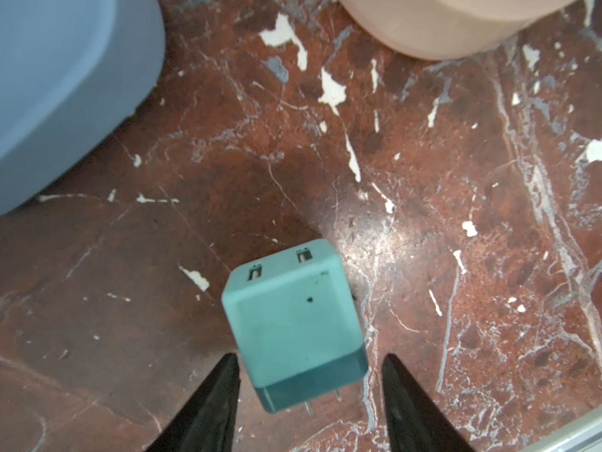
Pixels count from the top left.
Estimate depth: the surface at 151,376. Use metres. About 0.108 m.
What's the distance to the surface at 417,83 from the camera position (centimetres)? Estimated at 9.3 cm.
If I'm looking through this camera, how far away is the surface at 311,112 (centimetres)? It's 9.1 cm away.
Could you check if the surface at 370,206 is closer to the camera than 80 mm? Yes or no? no
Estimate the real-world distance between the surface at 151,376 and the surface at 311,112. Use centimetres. My estimate is 11.8 cm.
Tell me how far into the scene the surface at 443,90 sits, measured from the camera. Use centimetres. About 9.5 cm from the camera.
